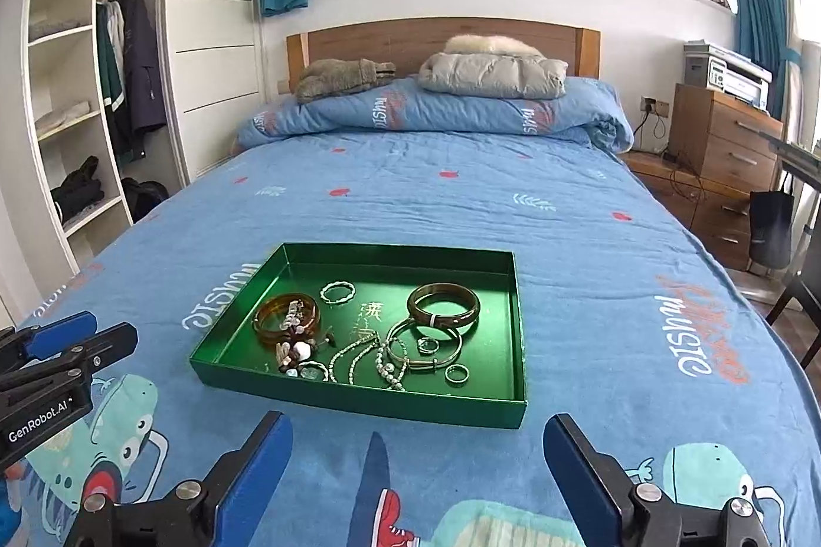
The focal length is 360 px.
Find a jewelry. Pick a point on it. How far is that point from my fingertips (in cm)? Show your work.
Where the fingertips would meet: at (421, 416), depth ≈ 12.9 cm
Jewelry: at (352, 290), depth ≈ 41.4 cm
Ahead = object depth − fingertip depth = 41.4 − 12.9 = 28.5 cm
Right of the fingertips ≈ -7.8 cm
Down from the fingertips ≈ -6.6 cm
Distance = √(ahead² + right² + down²) = √(28.5² + (-7.8)² + (-6.6)²) = 30.3 cm
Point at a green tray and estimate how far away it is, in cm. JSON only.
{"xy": [490, 338], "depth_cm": 35.1}
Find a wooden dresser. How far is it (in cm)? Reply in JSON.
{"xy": [712, 170], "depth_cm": 113.5}
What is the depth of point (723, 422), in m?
0.24
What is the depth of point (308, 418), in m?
0.28
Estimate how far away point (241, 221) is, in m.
0.62
